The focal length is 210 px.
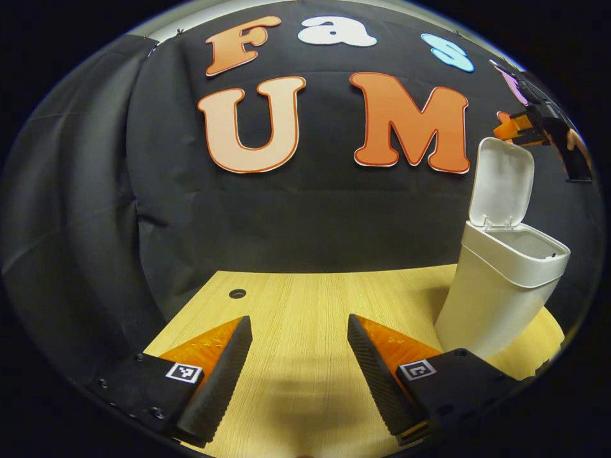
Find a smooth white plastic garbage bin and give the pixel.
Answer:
[487,292]

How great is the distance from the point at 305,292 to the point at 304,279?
0.06 m

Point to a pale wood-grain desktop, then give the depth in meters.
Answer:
(296, 305), 0.494 meters

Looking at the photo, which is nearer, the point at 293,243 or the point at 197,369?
the point at 197,369

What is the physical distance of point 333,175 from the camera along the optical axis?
18.86 inches

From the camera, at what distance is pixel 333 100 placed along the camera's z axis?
1.295ft

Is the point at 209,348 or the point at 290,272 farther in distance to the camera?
the point at 290,272

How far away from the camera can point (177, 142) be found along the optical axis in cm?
43.0

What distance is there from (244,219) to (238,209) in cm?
3.4

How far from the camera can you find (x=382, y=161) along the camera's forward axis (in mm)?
459

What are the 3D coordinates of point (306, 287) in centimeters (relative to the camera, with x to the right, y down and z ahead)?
(0.4, 19.2, 56.4)

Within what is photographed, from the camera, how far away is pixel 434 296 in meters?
0.48

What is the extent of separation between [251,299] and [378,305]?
34.5 centimetres

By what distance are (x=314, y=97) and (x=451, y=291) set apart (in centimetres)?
57.6

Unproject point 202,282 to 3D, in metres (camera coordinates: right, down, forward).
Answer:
(-0.348, 0.206, 0.602)

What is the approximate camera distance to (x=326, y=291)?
548mm

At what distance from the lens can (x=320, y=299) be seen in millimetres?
513

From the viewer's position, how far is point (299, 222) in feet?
1.75
